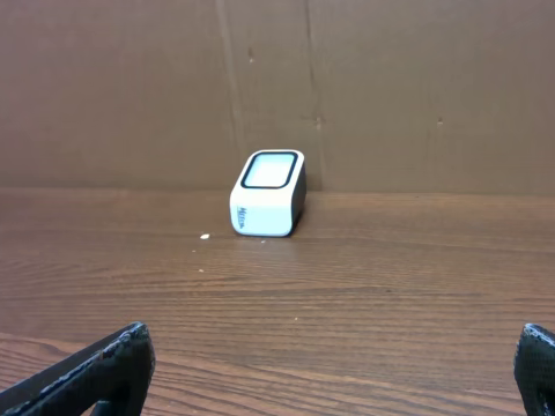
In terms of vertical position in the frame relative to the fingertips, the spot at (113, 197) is further up.
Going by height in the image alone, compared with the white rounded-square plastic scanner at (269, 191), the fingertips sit lower.
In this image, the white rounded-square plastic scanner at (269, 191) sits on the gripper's left.
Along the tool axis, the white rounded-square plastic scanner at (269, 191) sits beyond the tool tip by 40.9 centimeters.
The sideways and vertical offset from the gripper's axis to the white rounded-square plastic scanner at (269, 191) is 8.9 centimeters to the left and 12.5 centimeters down.
